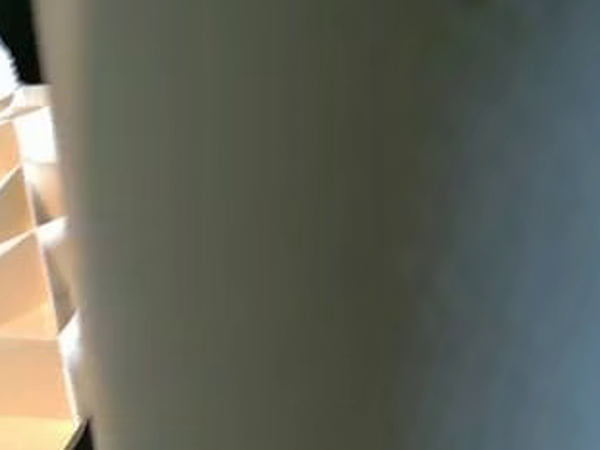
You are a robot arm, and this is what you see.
How much distance separates the camera from the held leg at (440,311) (centimetres)? Round it. Return JSON. -> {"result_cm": 5}
How much distance separates the camera from the spot at (533,219) (centimetres)? Round it. Return JSON. -> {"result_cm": 5}
How much distance separates the camera from the spot at (334,244) (centimetres)? Round it. Return JSON. -> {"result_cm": 5}
How much distance separates the camera from the spot at (382,414) (centimetres)? Round it. Return JSON. -> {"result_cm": 6}
How much distance separates the camera from the spot at (145,412) (centimetres)? Round it. Return JSON. -> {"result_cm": 6}
How much distance separates the camera from the spot at (365,416) (centimetres)? Round it. Return JSON. -> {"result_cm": 6}
How far away does the spot at (456,213) sit from the point where this was shot (centimetres)? Round it. Return JSON. -> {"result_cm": 5}
